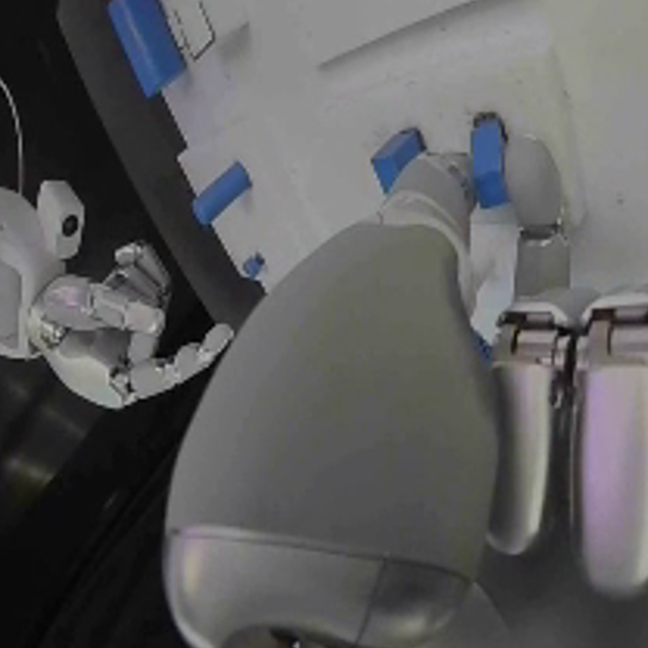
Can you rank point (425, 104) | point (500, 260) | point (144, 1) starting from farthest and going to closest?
point (144, 1) → point (500, 260) → point (425, 104)

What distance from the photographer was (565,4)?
0.283ft

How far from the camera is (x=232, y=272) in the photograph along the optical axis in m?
0.49

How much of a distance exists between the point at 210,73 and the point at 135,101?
22.6cm

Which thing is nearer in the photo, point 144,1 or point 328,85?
point 328,85

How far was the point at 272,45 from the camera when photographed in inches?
7.61

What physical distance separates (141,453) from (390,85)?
55.03 inches

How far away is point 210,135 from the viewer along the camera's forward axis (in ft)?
1.01

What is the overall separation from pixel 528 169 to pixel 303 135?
138mm

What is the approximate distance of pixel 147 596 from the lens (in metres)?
1.00

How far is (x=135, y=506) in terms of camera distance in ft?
4.19

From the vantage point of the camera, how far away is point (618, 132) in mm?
95

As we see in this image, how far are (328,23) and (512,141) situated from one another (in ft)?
0.27

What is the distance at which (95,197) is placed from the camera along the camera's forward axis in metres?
0.98

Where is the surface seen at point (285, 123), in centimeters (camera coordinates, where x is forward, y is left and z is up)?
(22.5, 2.5, 8.6)

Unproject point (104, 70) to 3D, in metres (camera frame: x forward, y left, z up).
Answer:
(0.466, 0.287, 0.229)

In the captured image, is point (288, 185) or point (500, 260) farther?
point (288, 185)

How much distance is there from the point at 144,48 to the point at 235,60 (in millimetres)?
78

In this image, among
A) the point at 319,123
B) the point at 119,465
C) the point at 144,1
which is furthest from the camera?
the point at 119,465

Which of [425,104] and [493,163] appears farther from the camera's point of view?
[425,104]

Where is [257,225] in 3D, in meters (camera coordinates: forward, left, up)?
(0.301, 0.049, 0.054)

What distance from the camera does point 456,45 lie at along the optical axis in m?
0.12

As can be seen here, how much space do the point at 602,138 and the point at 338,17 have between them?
10.2 cm
